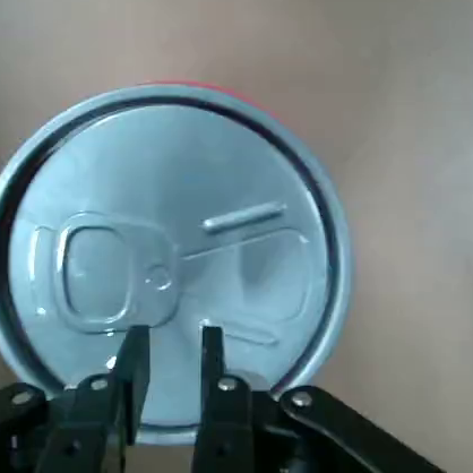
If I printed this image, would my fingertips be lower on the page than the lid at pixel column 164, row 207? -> Yes.
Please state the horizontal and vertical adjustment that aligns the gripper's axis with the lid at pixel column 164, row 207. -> Left 0.9 cm, up 4.5 cm.
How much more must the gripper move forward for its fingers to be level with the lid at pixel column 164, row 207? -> 4.9 cm.
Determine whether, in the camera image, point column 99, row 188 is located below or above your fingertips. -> Above.
